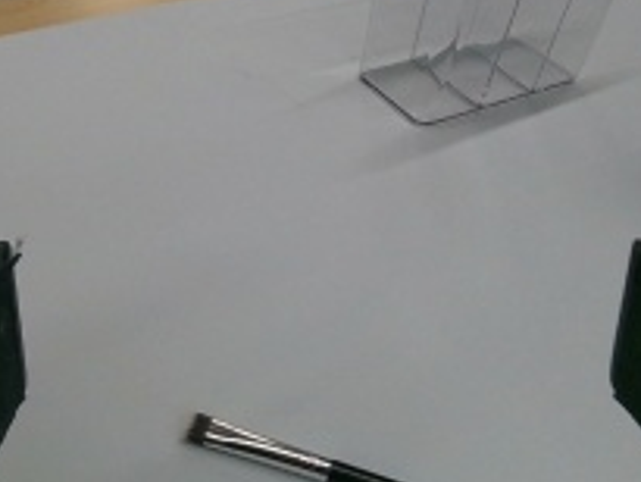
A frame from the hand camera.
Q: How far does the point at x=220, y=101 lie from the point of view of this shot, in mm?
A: about 355 mm
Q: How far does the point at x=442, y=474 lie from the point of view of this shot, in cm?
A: about 22.1 cm
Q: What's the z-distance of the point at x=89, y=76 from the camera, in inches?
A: about 14.0 in
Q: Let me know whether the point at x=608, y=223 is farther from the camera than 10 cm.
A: yep
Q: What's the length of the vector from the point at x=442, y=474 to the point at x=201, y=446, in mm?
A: about 77 mm
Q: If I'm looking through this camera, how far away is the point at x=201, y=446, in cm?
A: about 21.3 cm
